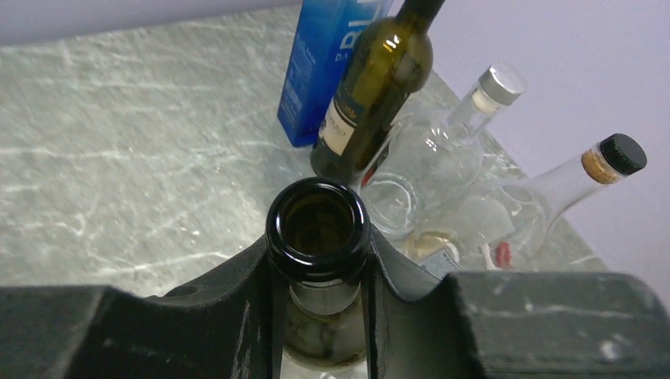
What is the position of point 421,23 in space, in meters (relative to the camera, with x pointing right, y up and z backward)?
(0.064, 0.130, -0.270)

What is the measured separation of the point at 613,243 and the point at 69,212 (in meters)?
0.704

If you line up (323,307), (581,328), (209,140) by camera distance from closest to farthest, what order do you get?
(581,328) < (323,307) < (209,140)

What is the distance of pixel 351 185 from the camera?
0.431 metres

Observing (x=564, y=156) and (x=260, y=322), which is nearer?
(x=260, y=322)

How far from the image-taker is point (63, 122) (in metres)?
0.377

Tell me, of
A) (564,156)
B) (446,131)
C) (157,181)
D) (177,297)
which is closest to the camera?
(177,297)

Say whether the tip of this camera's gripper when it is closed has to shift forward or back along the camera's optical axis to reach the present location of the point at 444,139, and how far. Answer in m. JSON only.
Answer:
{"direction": "forward", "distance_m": 0.171}

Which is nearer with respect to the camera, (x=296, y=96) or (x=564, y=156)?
(x=296, y=96)

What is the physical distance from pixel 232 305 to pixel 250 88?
0.458 metres

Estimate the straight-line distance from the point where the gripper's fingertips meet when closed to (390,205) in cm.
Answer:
31.7

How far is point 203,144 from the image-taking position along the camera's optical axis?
0.416m

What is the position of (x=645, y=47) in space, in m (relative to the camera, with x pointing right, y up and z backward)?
(0.365, 0.169, -0.408)

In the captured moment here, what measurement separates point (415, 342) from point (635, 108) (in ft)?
1.785

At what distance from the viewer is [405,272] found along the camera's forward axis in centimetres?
8.8

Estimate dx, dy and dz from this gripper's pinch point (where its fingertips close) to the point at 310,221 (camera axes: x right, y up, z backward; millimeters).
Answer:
(-5, 7, 26)

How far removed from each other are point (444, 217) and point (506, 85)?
0.152m

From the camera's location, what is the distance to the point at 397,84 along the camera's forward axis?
300 mm

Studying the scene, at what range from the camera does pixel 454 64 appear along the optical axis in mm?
605

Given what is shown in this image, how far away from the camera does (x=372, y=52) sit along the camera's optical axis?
29.4cm

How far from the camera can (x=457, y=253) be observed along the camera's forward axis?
1.138 ft

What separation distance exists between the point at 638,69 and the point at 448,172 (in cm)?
31.0

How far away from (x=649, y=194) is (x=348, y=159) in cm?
41.4

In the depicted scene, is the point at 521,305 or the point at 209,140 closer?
the point at 521,305

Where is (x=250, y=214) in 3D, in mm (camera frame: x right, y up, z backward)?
(-104, -30, -392)

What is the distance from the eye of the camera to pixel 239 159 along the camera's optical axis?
421 mm

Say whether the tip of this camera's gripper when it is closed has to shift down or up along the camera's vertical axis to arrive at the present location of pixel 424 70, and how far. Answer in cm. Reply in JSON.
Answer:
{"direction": "up", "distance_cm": 12.2}
